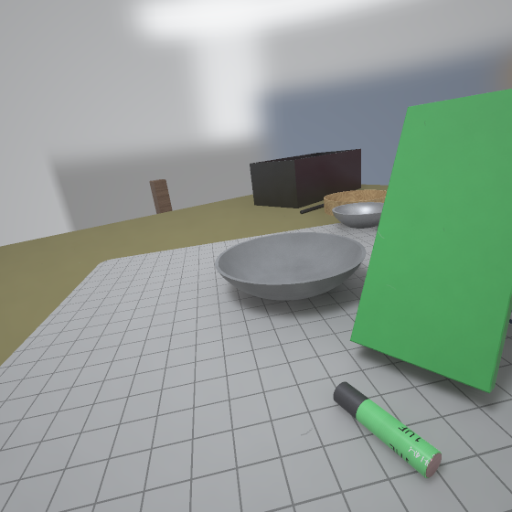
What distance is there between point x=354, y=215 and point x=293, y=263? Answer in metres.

0.14 m

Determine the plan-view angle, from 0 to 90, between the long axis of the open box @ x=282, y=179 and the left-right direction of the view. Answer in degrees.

42°

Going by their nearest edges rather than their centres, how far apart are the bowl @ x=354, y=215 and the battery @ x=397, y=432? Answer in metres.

0.28 m

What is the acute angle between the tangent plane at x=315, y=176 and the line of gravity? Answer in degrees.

0°

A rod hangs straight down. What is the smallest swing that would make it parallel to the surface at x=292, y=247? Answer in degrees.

42°

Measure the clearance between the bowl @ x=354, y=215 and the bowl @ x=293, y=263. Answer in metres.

0.11 m

